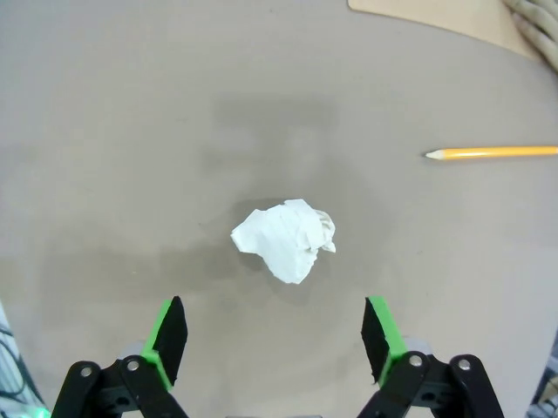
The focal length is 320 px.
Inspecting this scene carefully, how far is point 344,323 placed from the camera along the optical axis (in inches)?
8.98

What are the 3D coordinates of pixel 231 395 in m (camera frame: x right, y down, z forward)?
(-0.040, 0.150, 0.232)

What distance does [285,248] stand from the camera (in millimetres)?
182

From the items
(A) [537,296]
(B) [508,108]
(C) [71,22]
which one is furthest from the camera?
(A) [537,296]

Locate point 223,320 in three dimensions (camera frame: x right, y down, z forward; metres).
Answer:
(-0.041, 0.076, 0.220)

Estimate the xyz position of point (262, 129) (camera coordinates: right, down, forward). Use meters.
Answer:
(-0.011, -0.057, 0.202)

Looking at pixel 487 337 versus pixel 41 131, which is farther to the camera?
pixel 487 337

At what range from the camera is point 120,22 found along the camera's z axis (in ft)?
0.59

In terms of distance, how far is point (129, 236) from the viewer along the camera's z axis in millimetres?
206

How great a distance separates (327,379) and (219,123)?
0.705ft

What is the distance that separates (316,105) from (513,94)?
0.18 m

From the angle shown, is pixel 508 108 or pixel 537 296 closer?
pixel 508 108

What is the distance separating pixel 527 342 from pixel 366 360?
20.8cm

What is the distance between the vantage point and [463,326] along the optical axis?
23.9 centimetres

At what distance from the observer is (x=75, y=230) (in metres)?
0.20

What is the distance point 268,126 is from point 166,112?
0.07m

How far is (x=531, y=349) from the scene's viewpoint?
258mm

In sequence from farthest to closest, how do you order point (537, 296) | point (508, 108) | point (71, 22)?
point (537, 296) → point (508, 108) → point (71, 22)

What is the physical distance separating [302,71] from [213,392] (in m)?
0.26

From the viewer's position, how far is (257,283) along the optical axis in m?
0.22

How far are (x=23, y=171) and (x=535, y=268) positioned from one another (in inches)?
18.54

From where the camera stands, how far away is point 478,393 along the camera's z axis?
0.224 feet
